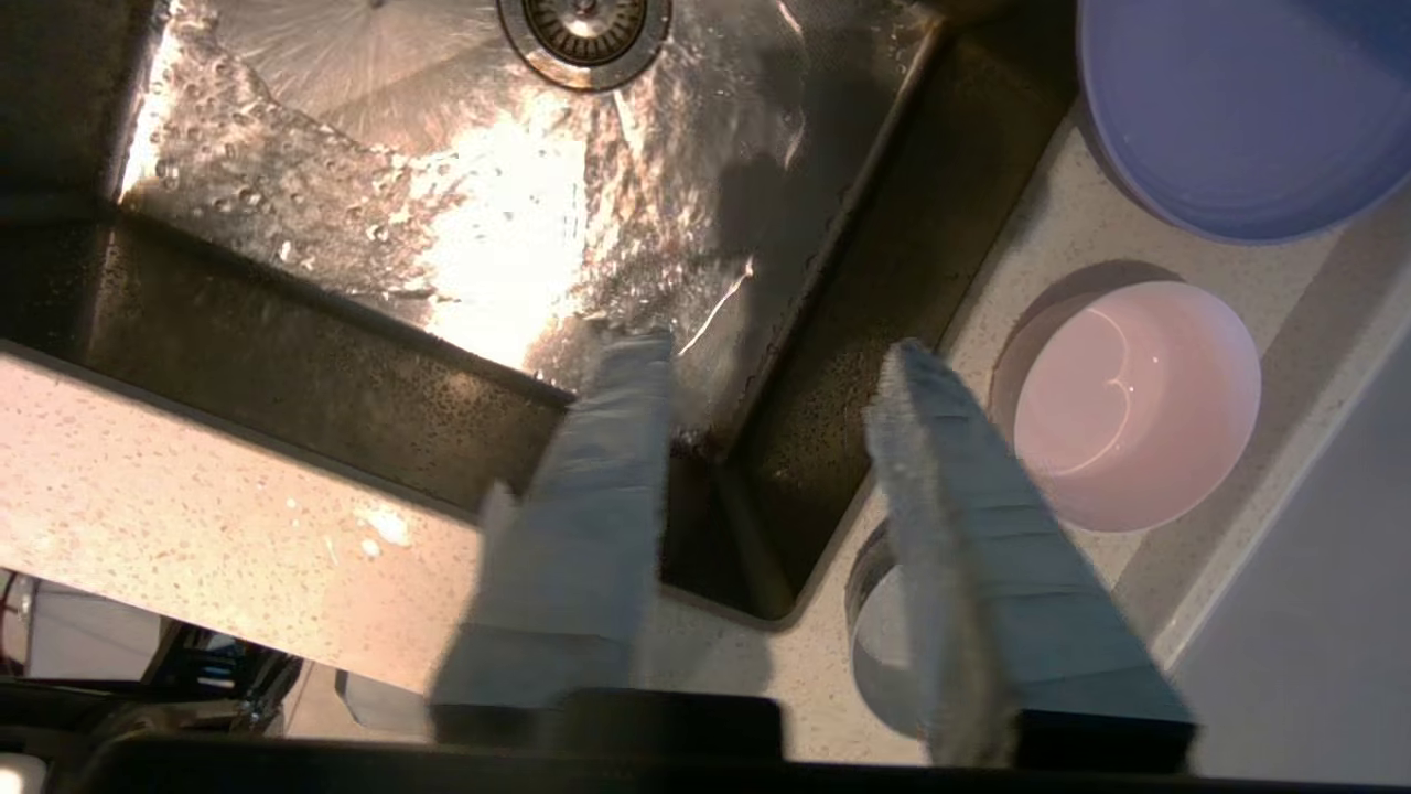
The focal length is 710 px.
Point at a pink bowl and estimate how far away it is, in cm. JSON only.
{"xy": [1135, 403], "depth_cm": 36.5}
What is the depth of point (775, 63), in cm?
51.8
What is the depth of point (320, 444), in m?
0.354
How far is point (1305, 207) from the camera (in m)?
0.328
